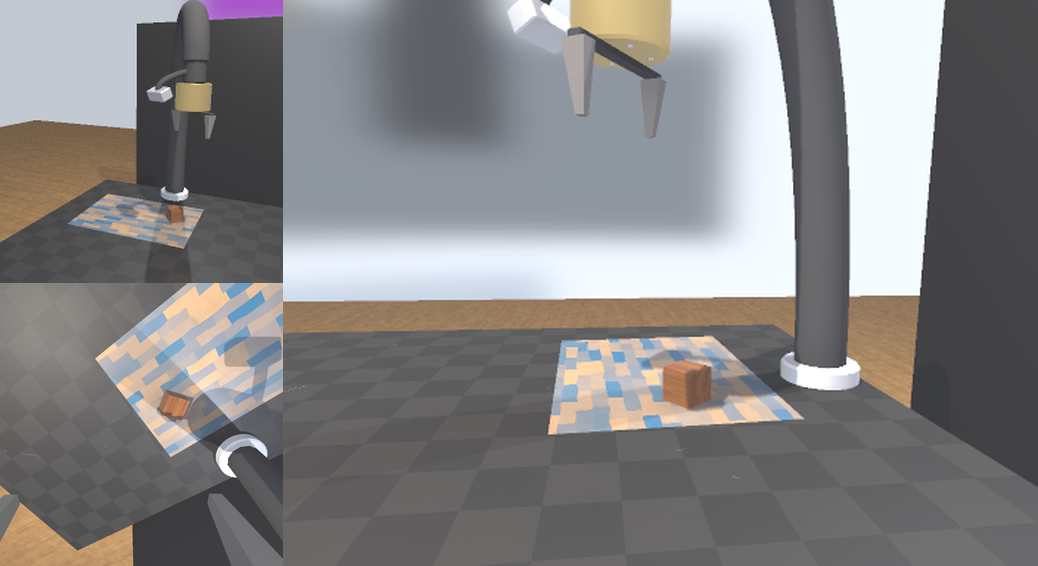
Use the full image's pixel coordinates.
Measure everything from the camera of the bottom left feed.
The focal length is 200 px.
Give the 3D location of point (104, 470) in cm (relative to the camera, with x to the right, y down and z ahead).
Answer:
(-7.8, 9.6, 41.6)

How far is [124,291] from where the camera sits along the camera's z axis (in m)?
0.290

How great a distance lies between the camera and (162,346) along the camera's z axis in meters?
0.325

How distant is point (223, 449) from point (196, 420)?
0.251 feet

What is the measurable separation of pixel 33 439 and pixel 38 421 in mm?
41

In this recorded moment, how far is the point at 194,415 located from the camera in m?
0.378

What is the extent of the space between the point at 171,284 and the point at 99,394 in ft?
0.644

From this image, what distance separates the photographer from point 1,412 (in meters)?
0.350

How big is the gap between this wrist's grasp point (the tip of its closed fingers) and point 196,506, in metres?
0.762

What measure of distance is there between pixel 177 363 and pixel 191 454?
7.17 inches

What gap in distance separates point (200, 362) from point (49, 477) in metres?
0.373

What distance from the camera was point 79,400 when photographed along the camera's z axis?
0.351 m

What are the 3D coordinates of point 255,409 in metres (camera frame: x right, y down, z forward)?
(0.204, -0.027, 0.381)

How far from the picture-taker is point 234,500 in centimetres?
72.4

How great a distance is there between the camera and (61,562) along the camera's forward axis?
1539 mm

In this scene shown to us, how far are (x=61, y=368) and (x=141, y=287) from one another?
0.174m

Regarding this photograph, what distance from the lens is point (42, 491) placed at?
1.410ft

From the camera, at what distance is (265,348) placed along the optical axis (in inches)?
13.31

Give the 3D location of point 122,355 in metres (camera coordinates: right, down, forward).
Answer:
(-0.032, -0.113, 0.325)
